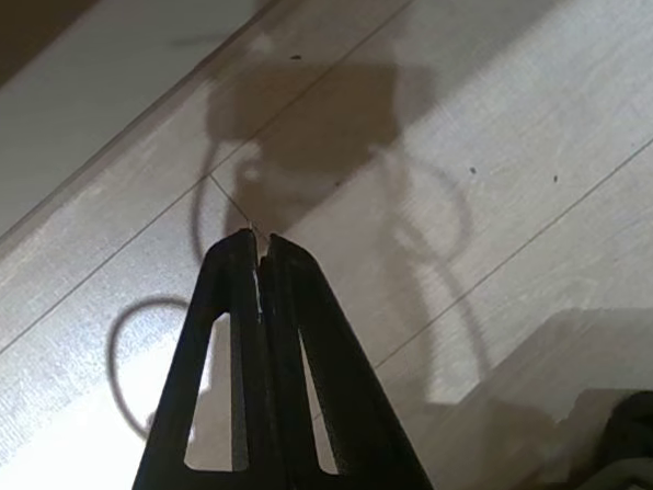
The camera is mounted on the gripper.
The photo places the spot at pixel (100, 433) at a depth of 20.7 in.
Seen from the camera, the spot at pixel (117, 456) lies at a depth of 20.9 in.
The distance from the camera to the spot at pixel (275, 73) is 21.3 in.
